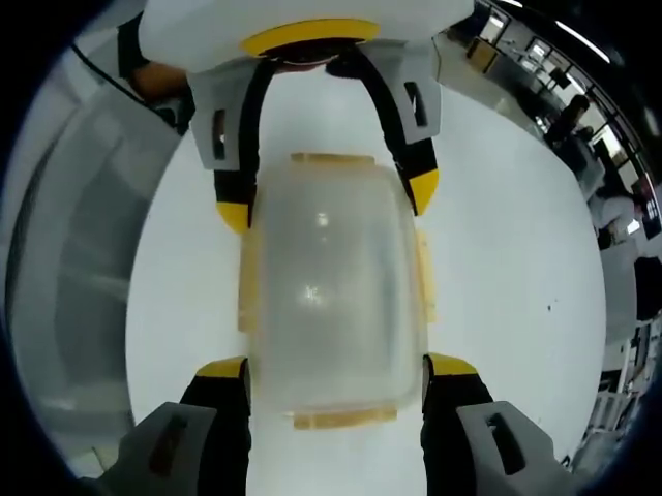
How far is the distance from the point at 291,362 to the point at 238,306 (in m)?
0.069

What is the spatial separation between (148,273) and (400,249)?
255 mm

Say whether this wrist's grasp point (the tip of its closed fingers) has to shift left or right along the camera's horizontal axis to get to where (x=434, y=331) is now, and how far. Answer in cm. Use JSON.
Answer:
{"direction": "right", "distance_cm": 8.8}

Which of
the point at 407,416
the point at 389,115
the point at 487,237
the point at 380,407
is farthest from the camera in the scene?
the point at 487,237

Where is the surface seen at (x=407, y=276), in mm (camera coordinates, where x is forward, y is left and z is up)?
(170, -59, -18)

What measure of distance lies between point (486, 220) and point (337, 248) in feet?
0.713

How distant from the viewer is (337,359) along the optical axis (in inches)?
5.74

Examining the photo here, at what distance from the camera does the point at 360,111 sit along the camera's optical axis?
0.271 metres

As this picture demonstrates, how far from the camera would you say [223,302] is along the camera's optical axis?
17.7 cm

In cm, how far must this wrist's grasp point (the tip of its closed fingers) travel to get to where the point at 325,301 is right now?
4.1

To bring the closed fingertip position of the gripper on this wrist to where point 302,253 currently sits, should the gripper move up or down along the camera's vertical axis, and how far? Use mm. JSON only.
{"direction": "up", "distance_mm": 55}

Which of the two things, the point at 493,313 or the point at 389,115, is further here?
the point at 493,313

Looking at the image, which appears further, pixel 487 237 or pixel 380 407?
pixel 487 237

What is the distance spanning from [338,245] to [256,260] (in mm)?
66

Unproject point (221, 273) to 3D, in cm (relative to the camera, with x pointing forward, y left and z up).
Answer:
(18.4, 10.4, -1.8)

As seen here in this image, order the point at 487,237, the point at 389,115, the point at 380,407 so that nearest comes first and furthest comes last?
the point at 389,115 < the point at 380,407 < the point at 487,237

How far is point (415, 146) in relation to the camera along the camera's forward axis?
10.1cm

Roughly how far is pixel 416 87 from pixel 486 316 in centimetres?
23.9

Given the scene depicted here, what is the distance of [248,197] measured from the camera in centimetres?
12.5

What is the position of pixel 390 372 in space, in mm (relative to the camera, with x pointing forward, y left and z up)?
(144, -43, -90)

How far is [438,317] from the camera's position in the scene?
7.64 inches

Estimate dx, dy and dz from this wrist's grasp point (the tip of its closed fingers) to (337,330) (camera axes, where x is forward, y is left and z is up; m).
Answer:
(0.025, 0.009, 0.000)

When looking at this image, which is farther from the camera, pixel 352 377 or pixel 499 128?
pixel 499 128

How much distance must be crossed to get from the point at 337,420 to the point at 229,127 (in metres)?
0.202

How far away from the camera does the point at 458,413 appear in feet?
0.162

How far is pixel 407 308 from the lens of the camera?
0.530ft

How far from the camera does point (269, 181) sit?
19.0 cm
